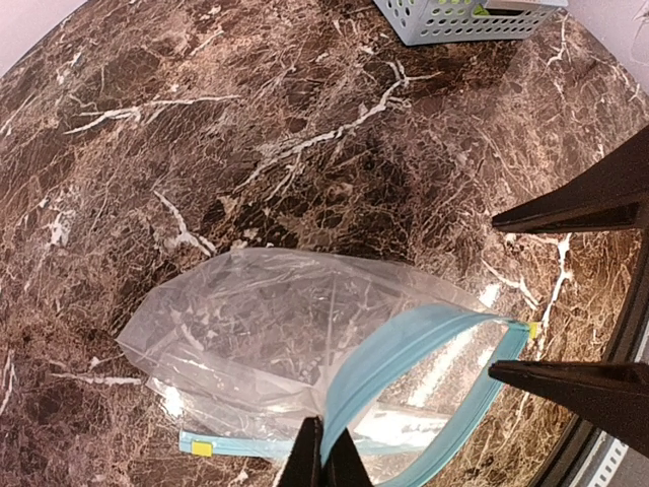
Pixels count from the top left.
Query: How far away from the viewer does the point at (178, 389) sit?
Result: 21.7 centimeters
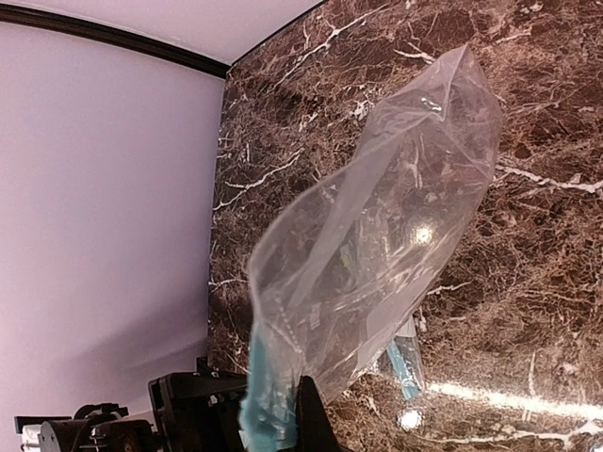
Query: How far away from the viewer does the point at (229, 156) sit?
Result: 65.9 centimeters
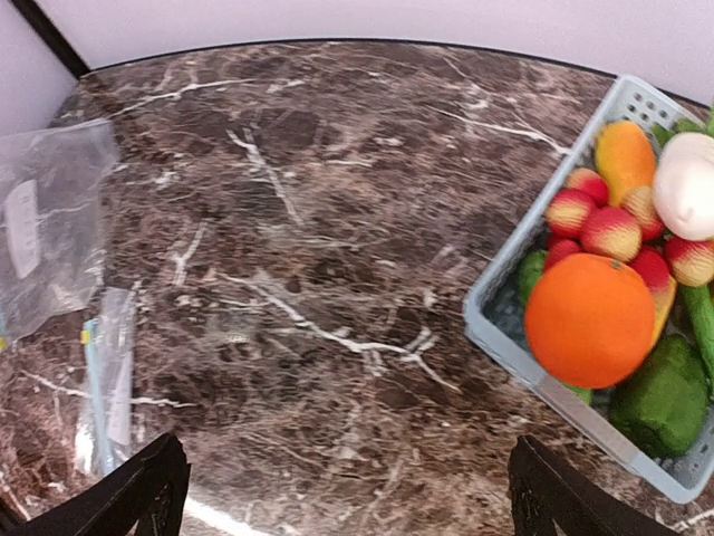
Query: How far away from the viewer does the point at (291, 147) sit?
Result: 38.5 centimeters
